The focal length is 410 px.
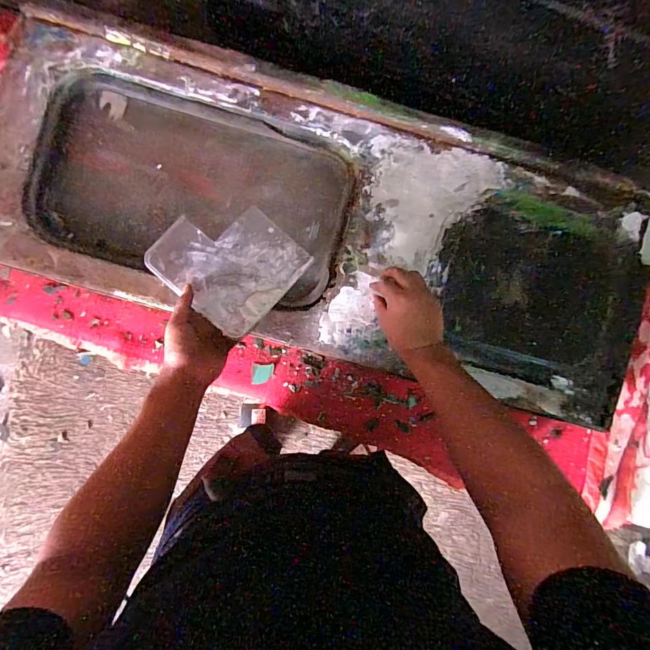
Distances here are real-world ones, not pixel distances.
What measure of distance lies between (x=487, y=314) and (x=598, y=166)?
268 mm

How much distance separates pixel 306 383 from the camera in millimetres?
654

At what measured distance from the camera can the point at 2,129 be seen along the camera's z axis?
1.846 ft

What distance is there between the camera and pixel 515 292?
64.5cm

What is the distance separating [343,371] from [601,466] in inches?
17.63

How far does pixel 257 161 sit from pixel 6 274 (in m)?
0.429

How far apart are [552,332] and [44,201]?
2.538 ft

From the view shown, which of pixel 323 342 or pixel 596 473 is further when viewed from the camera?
pixel 596 473

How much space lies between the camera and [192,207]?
613 mm

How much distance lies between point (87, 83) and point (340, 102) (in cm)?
36.3

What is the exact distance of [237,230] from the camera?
21.50 inches

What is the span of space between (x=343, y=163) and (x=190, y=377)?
0.382m

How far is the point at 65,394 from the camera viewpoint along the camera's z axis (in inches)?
48.45

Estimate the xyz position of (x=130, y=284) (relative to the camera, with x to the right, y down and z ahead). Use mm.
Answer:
(-284, -58, 580)

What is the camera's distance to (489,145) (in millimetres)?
627

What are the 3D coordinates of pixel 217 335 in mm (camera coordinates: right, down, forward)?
(-135, 13, 502)

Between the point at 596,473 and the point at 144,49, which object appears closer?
the point at 144,49

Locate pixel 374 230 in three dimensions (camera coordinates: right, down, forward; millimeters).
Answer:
(72, -139, 616)

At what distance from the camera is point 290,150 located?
2.026ft

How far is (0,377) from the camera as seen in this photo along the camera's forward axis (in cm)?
127.8
